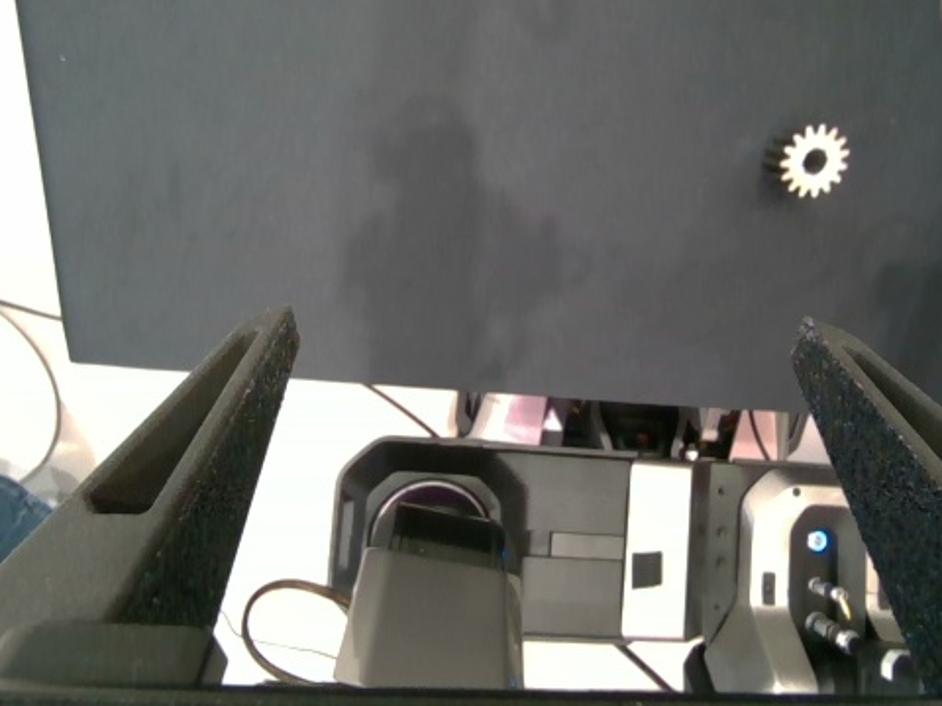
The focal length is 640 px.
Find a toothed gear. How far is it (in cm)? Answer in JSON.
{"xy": [813, 155], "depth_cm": 38.4}
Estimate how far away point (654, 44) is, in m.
0.371
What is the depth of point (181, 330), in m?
0.416
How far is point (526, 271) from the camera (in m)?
0.417
